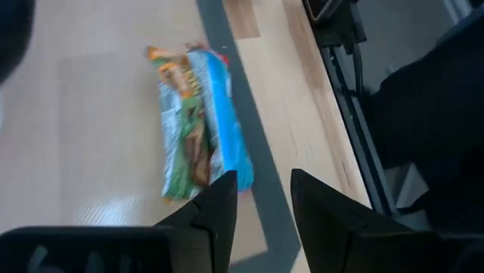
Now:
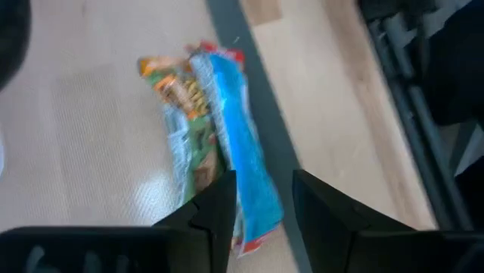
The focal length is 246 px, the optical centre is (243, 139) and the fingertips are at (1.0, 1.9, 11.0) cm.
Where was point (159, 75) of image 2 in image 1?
[162, 60]
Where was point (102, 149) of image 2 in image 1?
[102, 120]
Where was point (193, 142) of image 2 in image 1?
[185, 117]
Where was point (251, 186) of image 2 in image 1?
[232, 149]
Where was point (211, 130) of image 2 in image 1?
[201, 107]
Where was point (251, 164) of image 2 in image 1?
[233, 132]
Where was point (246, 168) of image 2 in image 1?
[229, 134]
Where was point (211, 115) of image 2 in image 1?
[202, 96]
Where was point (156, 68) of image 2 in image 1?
[161, 55]
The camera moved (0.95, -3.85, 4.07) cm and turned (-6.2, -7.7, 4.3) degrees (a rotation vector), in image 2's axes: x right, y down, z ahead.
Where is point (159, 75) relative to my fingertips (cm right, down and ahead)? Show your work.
Match in image 1: (162, 60)
Lens distortion: small
Without the rotation = (162, 60) rotated by (6.2, 7.7, -4.3) degrees = (188, 38)
Parallax in y = 38 − 75 = -37 px
Pixels from centre = 38 − 139 = -101 px
Depth = (focal length × move down − pixels from centre × move ahead) ÷ parallax = (246 × (-3.85) − (-101) × 4.07) ÷ (-37) = (-947.1 − (-411.07)) ÷ (-37) = -536.03 ÷ (-37) = 14.5 cm
Right of the camera = (x − centre x) × depth ÷ focal length = (159 − 243) × 14.5 ÷ 246 = -5.0 cm
Down from the camera = (y − centre y) × depth ÷ focal length = (75 − 139) × 14.5 ÷ 246 = -3.8 cm
From the fingertips = (right, down, depth) − fingertips = (-5.0, -3.8, 14.5) − (1.0, 1.9, 11.0) = (-6.0, -5.7, 3.5) cm
Between the fingers? no
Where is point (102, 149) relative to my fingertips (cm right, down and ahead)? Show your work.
Match in image 1: (102, 120)
Lens distortion: small
Without the rotation = (102, 120) rotated by (6.2, 7.7, -4.3) degrees = (140, 104)
Parallax in y = 104 − 149 = -45 px
Pixels from centre = 104 − 139 = -35 px
Depth = (focal length × move down − pixels from centre × move ahead) ÷ parallax = (246 × (-3.85) − (-35) × 4.07) ÷ (-45) = (-947.1 − (-142.45)) ÷ (-45) = -804.65 ÷ (-45) = 17.9 cm
Right of the camera = (x − centre x) × depth ÷ focal length = (102 − 243) × 17.9 ÷ 246 = -10.3 cm
Down from the camera = (y − centre y) × depth ÷ focal length = (149 − 139) × 17.9 ÷ 246 = 0.7 cm
From the fingertips = (right, down, depth) − fingertips = (-10.3, 0.7, 17.9) − (1.0, 1.9, 11.0) = (-11.3, -1.2, 6.9) cm
Between the fingers? no
